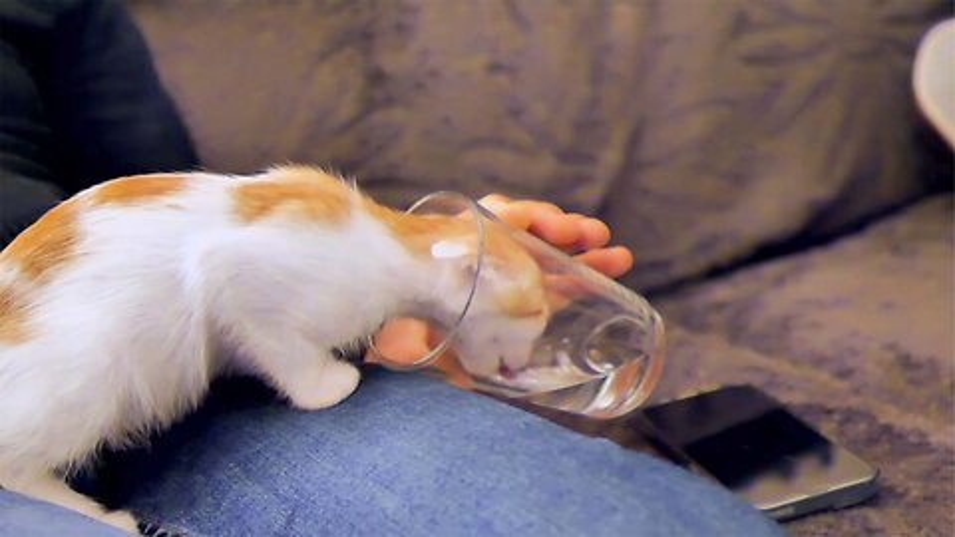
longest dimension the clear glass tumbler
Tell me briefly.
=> About 12.2 centimetres.
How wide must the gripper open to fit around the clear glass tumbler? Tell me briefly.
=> 6.4 centimetres or so.
